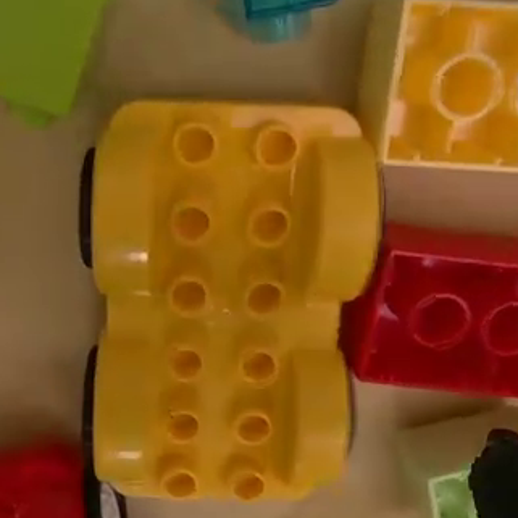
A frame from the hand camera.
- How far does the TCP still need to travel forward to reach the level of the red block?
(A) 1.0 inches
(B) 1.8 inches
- B
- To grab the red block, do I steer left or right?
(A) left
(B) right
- B
